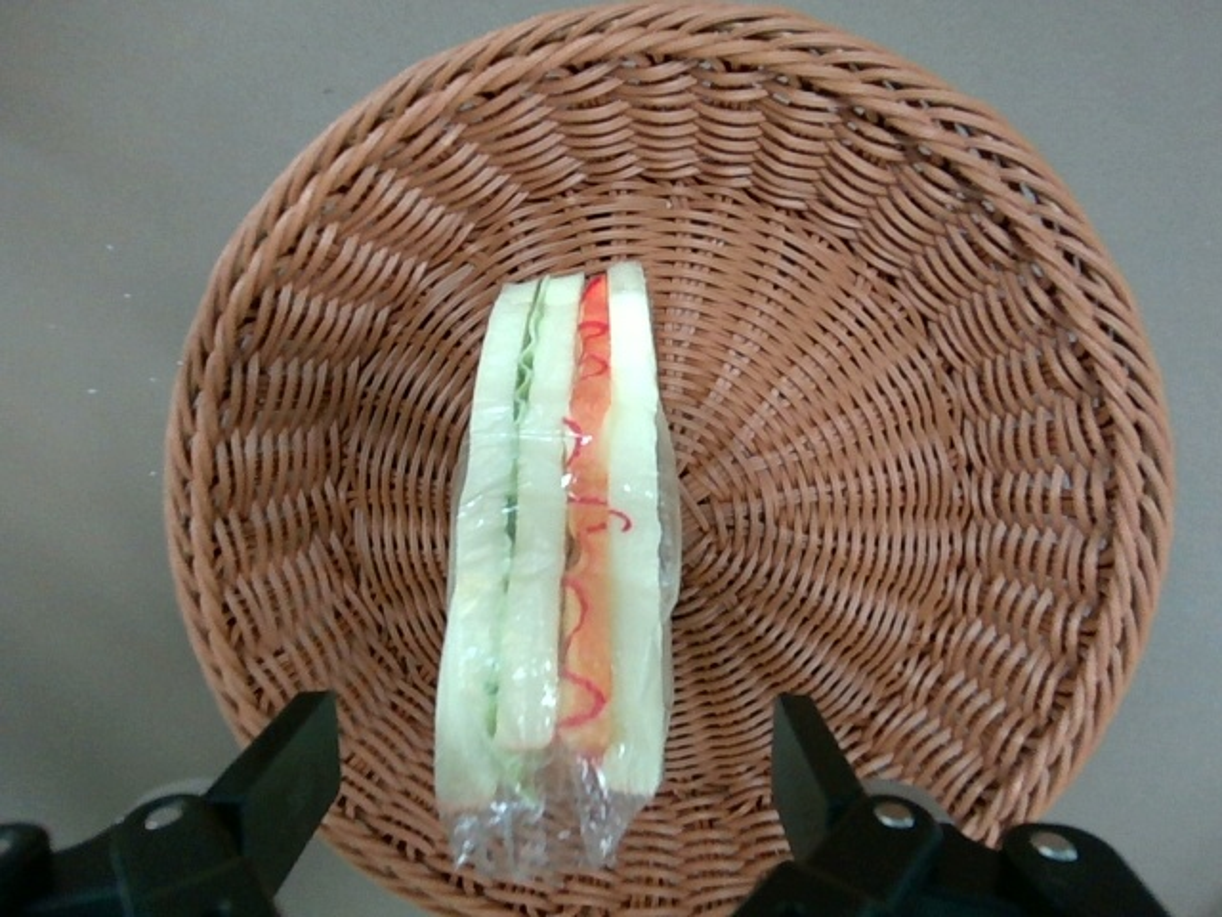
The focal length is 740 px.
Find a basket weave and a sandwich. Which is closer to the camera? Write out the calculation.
Basket weave: at (900, 478), depth ≈ 25.0 cm
Sandwich: at (556, 574), depth ≈ 16.9 cm
Depths: 16.9 < 25.0
Closer to the camera: sandwich
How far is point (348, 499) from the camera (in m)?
0.26
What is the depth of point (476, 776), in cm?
15.0
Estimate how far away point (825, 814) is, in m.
0.11
